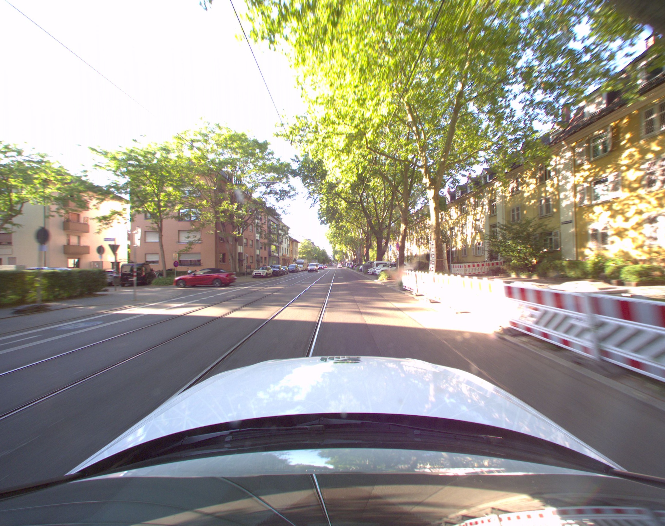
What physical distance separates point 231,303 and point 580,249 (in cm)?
2294

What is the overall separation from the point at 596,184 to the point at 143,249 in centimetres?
4592

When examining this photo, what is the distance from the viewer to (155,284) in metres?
22.3

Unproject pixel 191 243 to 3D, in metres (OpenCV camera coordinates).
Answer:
(-16.22, -2.01, 27.69)

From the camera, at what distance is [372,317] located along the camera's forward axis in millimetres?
6970

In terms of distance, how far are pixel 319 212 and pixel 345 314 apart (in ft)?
110

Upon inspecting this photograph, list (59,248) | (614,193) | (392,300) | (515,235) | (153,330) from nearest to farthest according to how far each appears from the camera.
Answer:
(153,330) < (392,300) < (614,193) < (515,235) < (59,248)

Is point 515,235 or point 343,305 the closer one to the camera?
point 343,305

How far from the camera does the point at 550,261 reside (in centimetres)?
1719

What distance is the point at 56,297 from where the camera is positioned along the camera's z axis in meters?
11.2

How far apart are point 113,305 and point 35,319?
2580 mm

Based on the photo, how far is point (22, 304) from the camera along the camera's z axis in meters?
10.0

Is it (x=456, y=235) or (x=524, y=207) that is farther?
(x=456, y=235)

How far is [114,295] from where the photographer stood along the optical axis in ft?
44.4

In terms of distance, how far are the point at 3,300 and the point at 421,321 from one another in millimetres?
15035

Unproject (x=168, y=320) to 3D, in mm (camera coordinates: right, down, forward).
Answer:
(-4862, 1675, 7161)

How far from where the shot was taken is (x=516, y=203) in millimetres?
24484

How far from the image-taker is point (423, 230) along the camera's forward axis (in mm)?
50652

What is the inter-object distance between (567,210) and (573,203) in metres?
0.69

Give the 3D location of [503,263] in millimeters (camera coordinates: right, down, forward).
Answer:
(14835, 157, 22215)

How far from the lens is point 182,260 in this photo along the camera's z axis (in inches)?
1254

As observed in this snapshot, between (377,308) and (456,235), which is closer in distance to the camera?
(377,308)

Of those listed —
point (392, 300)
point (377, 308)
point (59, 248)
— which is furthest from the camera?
point (59, 248)
